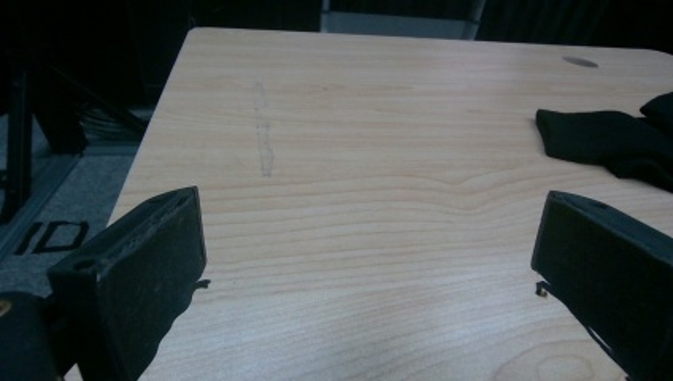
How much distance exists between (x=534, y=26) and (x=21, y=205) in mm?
2346

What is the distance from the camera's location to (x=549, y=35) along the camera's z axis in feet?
6.146

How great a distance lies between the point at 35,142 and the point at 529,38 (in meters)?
2.344

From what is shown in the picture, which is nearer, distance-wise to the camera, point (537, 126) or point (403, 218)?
point (403, 218)

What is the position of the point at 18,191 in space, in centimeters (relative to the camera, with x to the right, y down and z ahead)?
(-91.9, 0.1, 98.7)

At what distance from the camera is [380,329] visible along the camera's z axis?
14.1 centimetres

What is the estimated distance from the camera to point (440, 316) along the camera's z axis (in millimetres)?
149

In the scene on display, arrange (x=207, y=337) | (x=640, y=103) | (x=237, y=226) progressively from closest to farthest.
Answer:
1. (x=207, y=337)
2. (x=237, y=226)
3. (x=640, y=103)

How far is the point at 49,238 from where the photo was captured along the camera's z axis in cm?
91.5

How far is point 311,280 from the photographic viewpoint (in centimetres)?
15.7

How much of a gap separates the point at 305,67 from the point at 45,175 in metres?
1.165

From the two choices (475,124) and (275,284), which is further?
(475,124)

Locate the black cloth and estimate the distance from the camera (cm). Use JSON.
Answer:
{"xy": [611, 143], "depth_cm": 26.2}

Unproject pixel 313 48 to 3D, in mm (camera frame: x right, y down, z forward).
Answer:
(-29, -178, 430)

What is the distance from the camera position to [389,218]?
0.640 ft

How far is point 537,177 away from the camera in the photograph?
245 millimetres

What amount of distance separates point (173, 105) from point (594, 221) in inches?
11.22

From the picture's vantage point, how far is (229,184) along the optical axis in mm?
204
